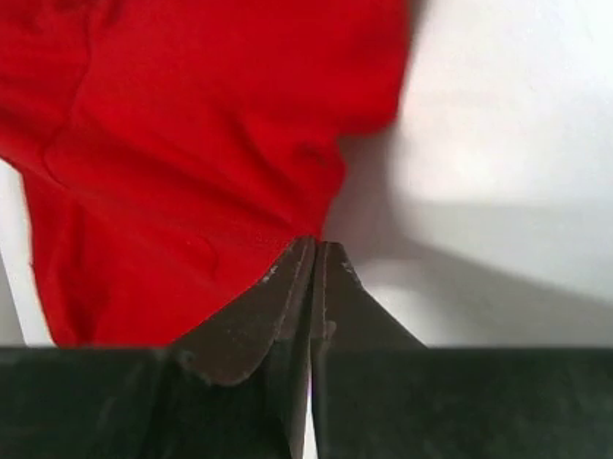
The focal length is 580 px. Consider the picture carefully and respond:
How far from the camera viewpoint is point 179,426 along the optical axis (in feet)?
0.12

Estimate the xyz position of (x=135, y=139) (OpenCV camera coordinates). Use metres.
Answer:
(-0.073, -0.039, 0.248)

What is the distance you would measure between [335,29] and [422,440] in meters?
0.14

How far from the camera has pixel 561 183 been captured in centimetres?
12.0

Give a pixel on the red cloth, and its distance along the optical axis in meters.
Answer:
(195, 84), 0.211 meters

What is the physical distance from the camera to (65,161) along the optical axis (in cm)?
28.4

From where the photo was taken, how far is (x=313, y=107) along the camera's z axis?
172mm

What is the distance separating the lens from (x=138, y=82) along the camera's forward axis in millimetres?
241

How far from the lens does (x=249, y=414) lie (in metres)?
0.05

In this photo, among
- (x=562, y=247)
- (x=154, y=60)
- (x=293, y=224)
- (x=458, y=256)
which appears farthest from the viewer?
(x=154, y=60)

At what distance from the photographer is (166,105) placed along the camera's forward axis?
227mm

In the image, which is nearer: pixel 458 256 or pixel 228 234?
pixel 458 256

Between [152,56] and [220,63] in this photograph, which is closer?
[220,63]

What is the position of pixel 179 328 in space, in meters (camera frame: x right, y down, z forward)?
(-0.060, 0.046, 0.277)

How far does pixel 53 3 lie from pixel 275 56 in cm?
17.7

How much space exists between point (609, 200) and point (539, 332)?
1.50 inches

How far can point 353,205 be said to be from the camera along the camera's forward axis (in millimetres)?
177
